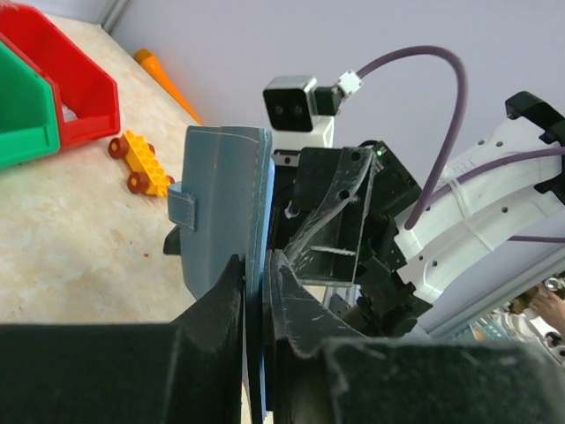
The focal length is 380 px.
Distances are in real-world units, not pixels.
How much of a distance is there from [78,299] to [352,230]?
245 mm

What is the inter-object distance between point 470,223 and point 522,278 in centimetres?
43.9

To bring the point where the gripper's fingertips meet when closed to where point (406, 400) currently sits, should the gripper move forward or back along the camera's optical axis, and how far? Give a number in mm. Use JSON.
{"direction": "back", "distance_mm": 114}

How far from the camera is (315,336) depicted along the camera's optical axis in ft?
0.25

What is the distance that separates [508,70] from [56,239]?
76.5 cm

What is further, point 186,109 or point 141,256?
point 186,109

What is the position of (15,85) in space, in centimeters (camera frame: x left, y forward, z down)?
(27.0, 36.6, -12.8)

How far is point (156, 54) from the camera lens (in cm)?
83.8

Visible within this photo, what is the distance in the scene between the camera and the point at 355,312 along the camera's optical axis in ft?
1.85

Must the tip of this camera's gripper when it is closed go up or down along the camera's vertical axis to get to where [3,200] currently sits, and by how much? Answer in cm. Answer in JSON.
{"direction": "up", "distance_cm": 3.0}

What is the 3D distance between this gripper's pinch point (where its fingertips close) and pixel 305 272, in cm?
10.9

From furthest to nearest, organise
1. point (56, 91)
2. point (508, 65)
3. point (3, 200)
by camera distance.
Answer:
point (508, 65), point (56, 91), point (3, 200)

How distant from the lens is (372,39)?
2.409 feet

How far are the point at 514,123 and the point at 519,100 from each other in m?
0.03

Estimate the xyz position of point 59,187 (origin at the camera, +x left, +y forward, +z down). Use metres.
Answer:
(0.242, 0.398, -0.026)

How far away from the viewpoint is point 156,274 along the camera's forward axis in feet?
1.36

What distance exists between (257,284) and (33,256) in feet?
0.97

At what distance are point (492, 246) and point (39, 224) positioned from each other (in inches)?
19.79

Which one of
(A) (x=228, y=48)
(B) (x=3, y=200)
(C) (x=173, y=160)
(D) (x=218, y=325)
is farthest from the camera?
(A) (x=228, y=48)

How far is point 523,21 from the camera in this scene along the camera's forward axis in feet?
2.20

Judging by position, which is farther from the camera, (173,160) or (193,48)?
(193,48)

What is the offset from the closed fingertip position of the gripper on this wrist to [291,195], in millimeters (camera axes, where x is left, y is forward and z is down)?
(-16, 169, -33)

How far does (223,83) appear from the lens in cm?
82.5

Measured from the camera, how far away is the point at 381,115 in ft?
2.53

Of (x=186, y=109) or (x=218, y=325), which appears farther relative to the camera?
(x=186, y=109)

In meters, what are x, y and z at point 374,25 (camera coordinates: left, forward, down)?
(-0.173, 0.725, -0.352)

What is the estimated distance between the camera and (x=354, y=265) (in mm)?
276
